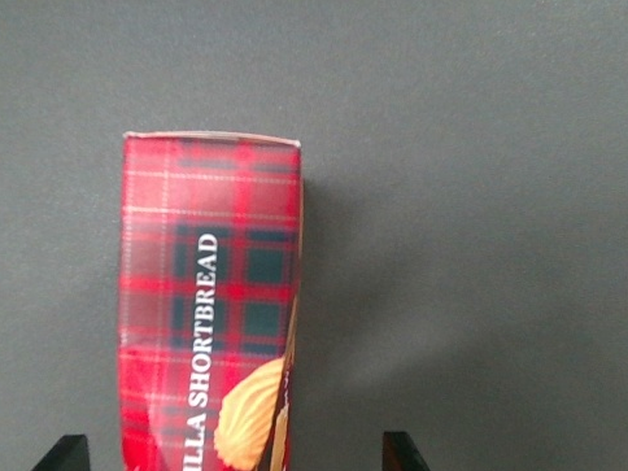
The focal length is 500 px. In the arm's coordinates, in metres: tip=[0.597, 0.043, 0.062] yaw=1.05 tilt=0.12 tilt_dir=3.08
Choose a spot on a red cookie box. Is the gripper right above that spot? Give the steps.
Red cookie box: pixel (209, 334)
Going straight down, the gripper lands at: (232, 436)
Offset right in the image: about 0.002 m
Offset up in the image: about 0.044 m
Image right, in the arm's axes = (cos(yaw), sin(yaw)) = (cos(1.05), sin(1.05)) = (0.498, 0.867)
Image up, in the arm's axes = (-sin(yaw), cos(yaw)) = (-0.867, 0.498)
Move = offset right * image right + offset up * image up = 0.002 * (0.498, 0.867) + 0.044 * (-0.867, 0.498) = (-0.037, 0.024) m
Target = tip + move = (0.597, 0.043) + (-0.037, 0.024) = (0.560, 0.067) m
Length of the move = sqrt((-0.037)^2 + 0.024^2) = 0.044 m
Lined up (within 0.02 m)? 0.044 >= 0.02, so no
